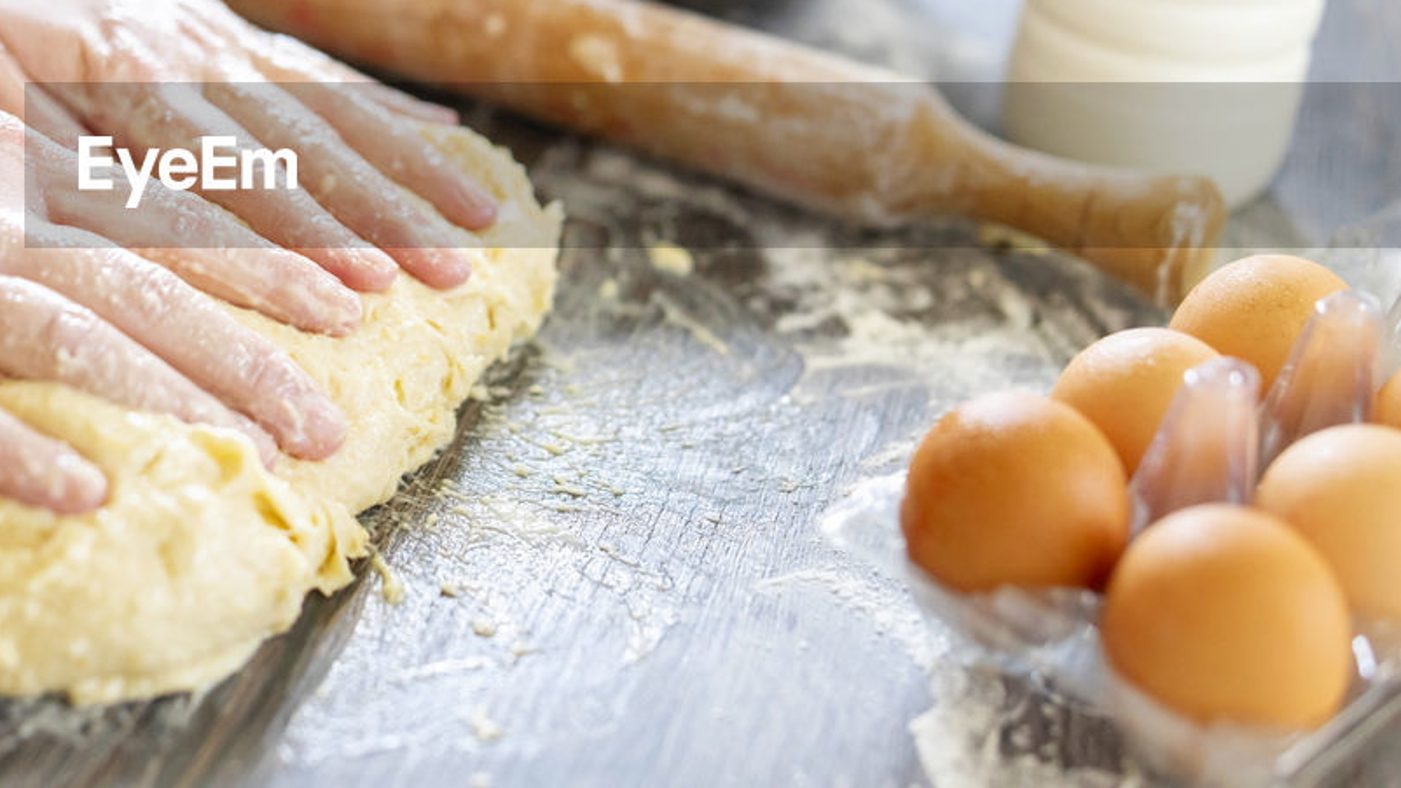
Would the brown egg @ x=1230, y=621 make it through a 2 centimetres-wide passage? Yes or no?
Answer:
No.
Which one is farther, camera-wise: the wooden rolling pin @ x=668, y=79 or the brown egg @ x=1230, y=621?
Answer:
wooden rolling pin
